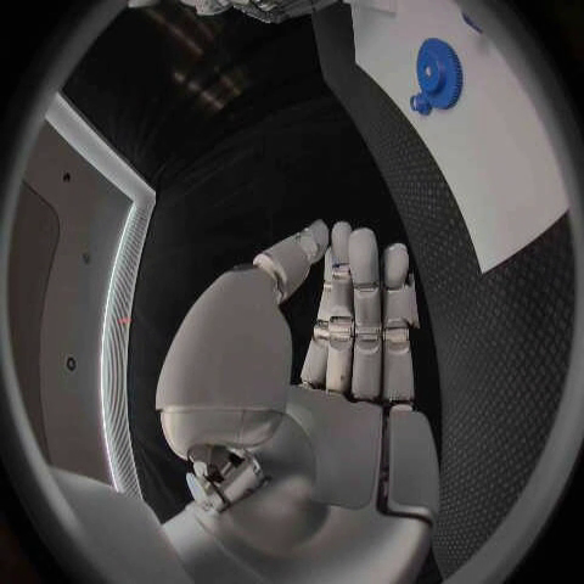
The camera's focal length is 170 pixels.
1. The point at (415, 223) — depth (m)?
~0.223 m
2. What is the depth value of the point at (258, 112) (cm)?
~99.0 cm
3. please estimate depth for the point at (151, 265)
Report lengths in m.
~1.014 m
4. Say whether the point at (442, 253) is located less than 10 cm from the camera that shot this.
nope
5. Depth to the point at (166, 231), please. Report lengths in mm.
~1037 mm
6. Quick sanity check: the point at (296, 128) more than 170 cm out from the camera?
nope
